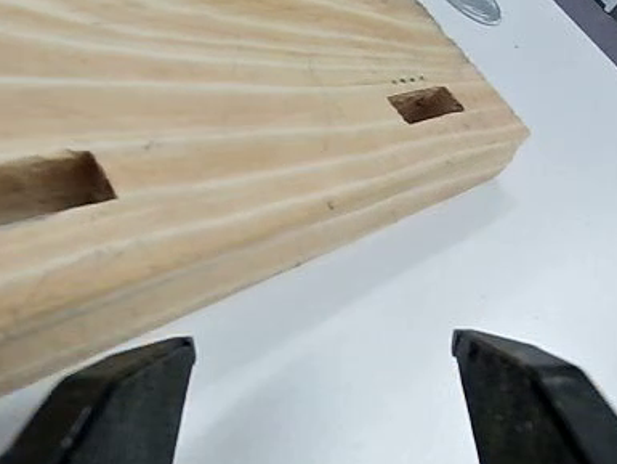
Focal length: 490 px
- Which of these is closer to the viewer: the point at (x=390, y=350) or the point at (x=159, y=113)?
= point at (x=159, y=113)
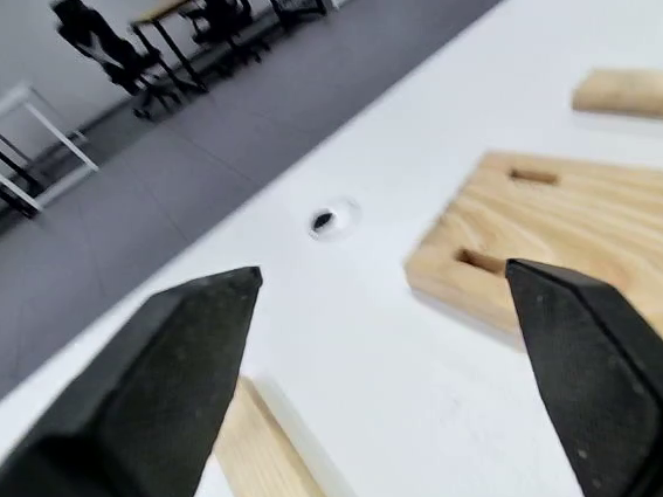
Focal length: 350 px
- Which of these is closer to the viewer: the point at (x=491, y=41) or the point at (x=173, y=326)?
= point at (x=173, y=326)
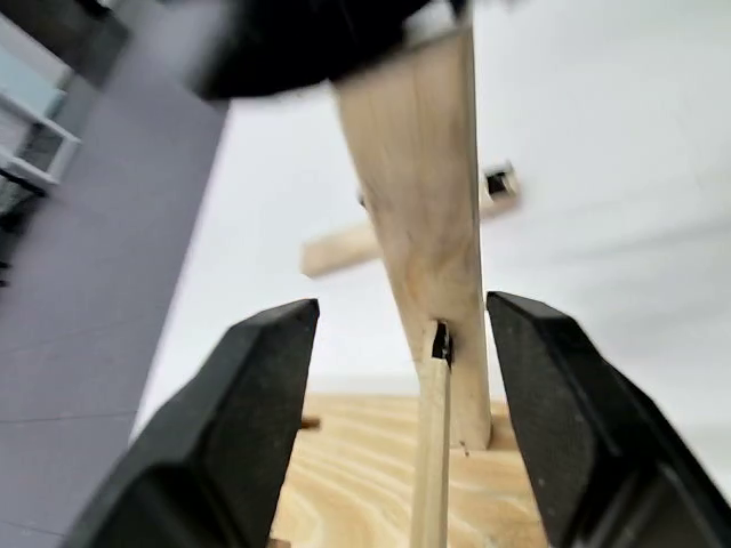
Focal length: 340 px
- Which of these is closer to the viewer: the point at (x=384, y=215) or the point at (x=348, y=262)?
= point at (x=384, y=215)
